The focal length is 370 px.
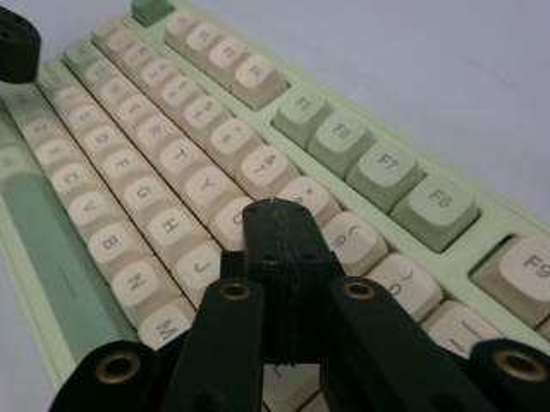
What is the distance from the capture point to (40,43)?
14.2 cm

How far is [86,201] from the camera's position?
0.132 metres

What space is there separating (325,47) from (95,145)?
5.55 inches

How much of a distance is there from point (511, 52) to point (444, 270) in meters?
0.151

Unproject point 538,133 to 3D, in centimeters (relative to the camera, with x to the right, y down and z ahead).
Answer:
(11.3, -3.1, 17.1)

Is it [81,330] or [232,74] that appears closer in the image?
[81,330]

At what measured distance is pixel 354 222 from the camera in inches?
4.44

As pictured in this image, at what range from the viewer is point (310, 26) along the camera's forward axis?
0.756ft

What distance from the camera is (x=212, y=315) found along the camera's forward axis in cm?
6.3

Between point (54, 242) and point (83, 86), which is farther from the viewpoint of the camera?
point (83, 86)

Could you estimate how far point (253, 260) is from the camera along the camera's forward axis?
0.074 metres

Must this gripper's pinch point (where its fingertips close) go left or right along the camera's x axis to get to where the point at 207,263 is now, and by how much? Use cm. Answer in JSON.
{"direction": "left", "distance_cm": 1.9}

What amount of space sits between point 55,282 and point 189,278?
1.85 inches

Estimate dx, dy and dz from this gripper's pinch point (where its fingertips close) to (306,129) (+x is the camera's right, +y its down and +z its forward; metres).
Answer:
(0.013, -0.034, 0.022)

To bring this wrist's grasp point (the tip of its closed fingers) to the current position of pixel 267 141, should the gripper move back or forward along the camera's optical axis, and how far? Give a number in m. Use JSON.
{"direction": "forward", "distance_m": 0.028}

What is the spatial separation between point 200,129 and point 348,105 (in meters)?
0.057

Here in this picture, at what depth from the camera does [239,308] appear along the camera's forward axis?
65 mm

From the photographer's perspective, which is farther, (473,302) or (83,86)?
(83,86)

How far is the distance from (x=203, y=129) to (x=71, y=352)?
89 mm

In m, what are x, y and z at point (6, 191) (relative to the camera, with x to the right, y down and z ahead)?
(-0.109, -0.006, 0.141)

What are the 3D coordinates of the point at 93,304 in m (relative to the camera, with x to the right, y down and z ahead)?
(-0.057, 0.031, 0.111)

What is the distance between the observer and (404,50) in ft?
0.687

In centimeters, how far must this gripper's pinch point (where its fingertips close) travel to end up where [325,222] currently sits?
1.7

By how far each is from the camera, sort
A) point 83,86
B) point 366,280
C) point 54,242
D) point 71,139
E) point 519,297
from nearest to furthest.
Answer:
point 366,280 < point 519,297 < point 54,242 < point 71,139 < point 83,86

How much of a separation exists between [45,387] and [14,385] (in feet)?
0.042

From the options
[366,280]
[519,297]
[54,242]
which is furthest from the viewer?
[54,242]

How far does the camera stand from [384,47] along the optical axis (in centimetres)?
21.2
